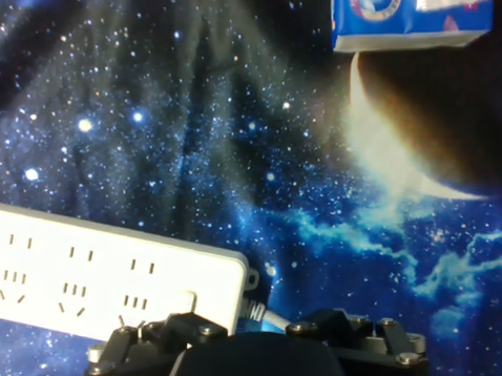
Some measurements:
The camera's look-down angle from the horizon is 84°.
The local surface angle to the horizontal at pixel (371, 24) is 5°.
